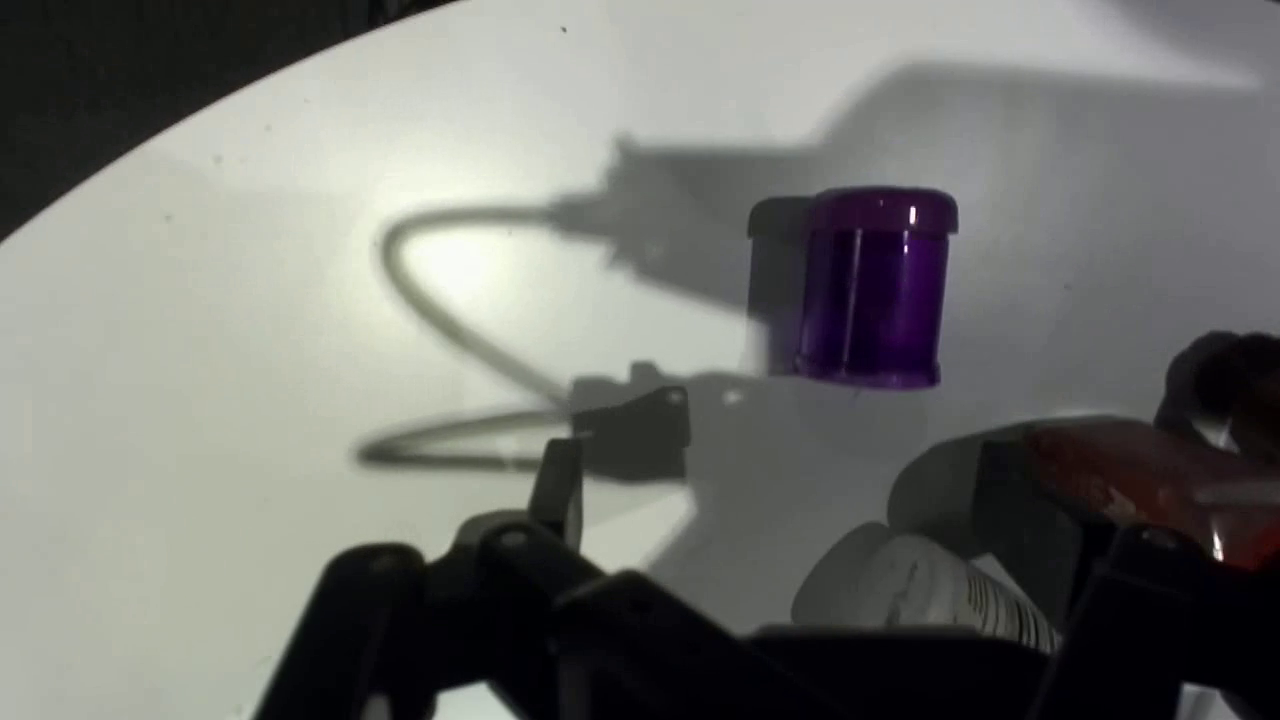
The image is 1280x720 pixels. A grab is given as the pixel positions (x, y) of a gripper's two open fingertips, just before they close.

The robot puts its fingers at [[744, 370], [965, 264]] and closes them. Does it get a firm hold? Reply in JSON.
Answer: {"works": true}

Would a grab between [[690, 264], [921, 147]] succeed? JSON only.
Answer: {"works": false, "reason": "slips"}

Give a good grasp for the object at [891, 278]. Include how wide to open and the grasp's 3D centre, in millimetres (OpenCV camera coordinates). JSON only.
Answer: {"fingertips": [[834, 395], [846, 166]], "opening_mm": 78, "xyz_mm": [67, -27, 250]}

